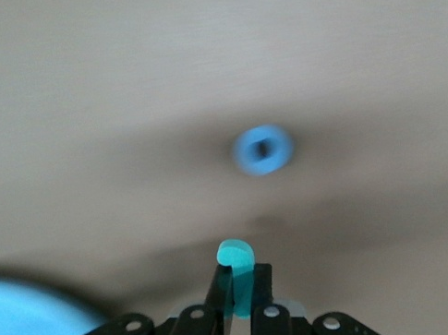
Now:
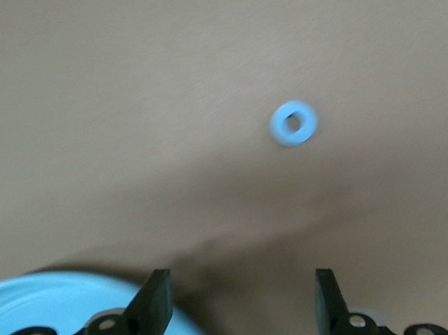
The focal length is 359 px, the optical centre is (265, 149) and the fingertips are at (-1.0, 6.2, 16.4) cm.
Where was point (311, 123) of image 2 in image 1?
[282, 153]
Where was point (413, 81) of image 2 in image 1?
[402, 119]
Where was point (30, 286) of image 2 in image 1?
out of view
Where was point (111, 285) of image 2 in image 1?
[34, 297]
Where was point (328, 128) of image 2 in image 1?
[300, 159]
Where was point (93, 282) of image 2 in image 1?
[14, 295]
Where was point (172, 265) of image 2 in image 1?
[112, 276]
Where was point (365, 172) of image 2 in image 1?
[334, 210]
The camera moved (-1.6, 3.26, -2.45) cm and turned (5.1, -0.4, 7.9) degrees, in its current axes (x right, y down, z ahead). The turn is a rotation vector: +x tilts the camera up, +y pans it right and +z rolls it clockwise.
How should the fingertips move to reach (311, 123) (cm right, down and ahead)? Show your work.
In image 1: (282, 153)
Lens distortion: small
Corrected for the turn = (282, 153) rotated by (-5.1, 0.4, -7.9) degrees = (287, 182)
Parallax in y = 182 - 123 = 59 px
Pixels from centre = 182 - 149 = 33 px
Depth = (focal length * move down - pixels from centre * move ahead) / parallax = (359 * 3.26 - 33 * (-2.45)) / 59 = (1170.34 - (-80.85)) / 59 = 1251.19 / 59 = 21.2 cm
Right of the camera = (x - centre x) * depth / focal length = (311 - 265) * 21.2 / 359 = 2.7 cm
Down from the camera = (y - centre y) * depth / focal length = (123 - 149) * 21.2 / 359 = -1.5 cm
From the fingertips = (right, down, depth) - fingertips = (2.7, -1.5, 21.2) - (-1.0, 6.2, 16.4) = (3.7, -7.7, 4.8) cm
Would closing now pinch that exact spot? no
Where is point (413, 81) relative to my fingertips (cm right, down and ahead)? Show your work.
In image 1: (402, 119)
Lens distortion: small
Corrected for the turn = (402, 119) rotated by (-5.1, 0.4, -7.9) degrees = (401, 132)
Parallax in y = 132 - 81 = 51 px
Pixels from centre = 132 - 149 = -17 px
Depth = (focal length * move down - pixels from centre * move ahead) / parallax = (359 * 3.26 - (-17) * (-2.45)) / 51 = (1170.34 - 41.65) / 51 = 1128.69 / 51 = 22.1 cm
Right of the camera = (x - centre x) * depth / focal length = (413 - 265) * 22.1 / 359 = 9.1 cm
Down from the camera = (y - centre y) * depth / focal length = (81 - 149) * 22.1 / 359 = -4.2 cm
From the fingertips = (right, down, depth) - fingertips = (9.1, -4.2, 22.1) - (-1.0, 6.2, 16.4) = (10.1, -10.4, 5.7) cm
Would closing now pinch that exact spot? no
